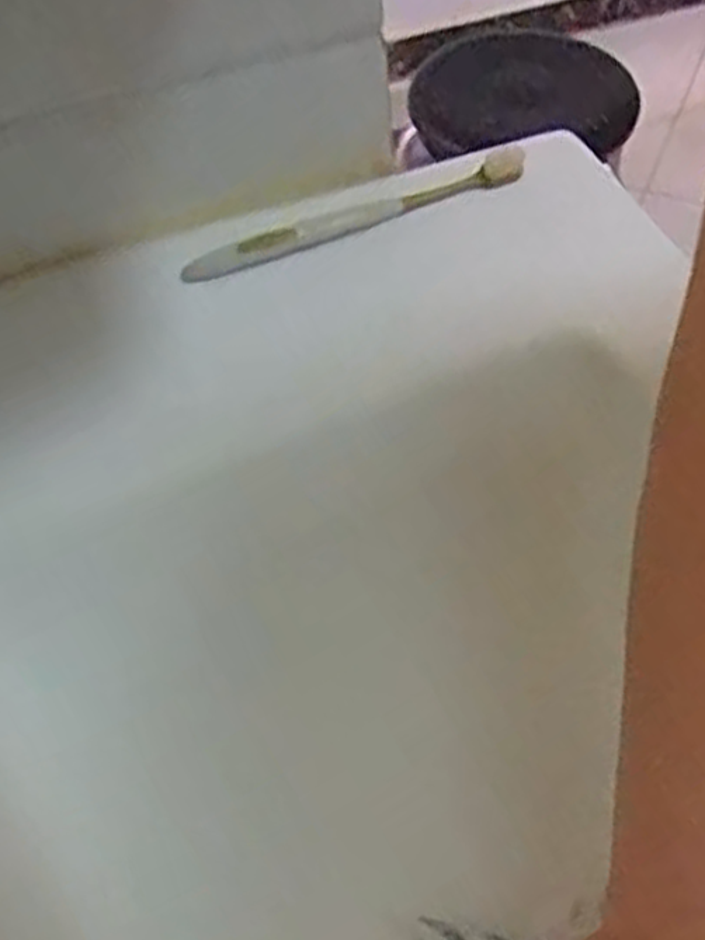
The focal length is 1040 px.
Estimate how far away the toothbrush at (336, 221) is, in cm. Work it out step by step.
Opposite edges: (180, 275), (523, 161)
Physical span across the line of sight ≈ 18.3 cm
Apparent span = √((523 − 180)² + (275 − 161)²) = 361 px
Distance from the camera = focal length × physical span ÷ apparent span = 1040 × 18.3 ÷ 361 = 52.7 cm
